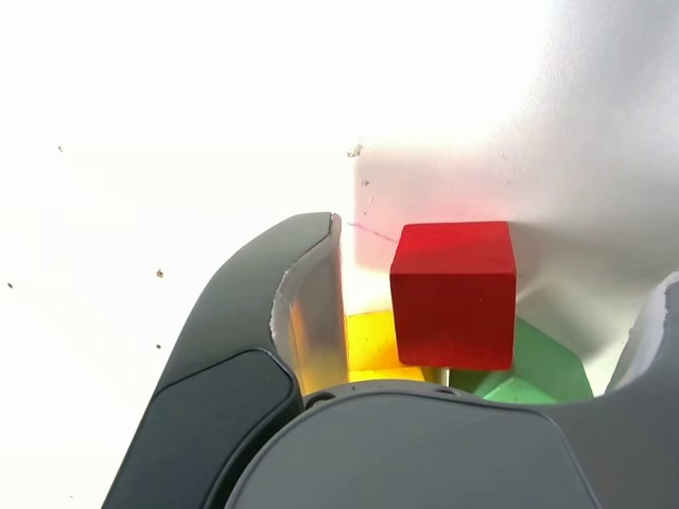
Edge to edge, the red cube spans 39 millimeters.
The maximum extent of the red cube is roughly 55 millimeters.
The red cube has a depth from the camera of 134 millimeters.
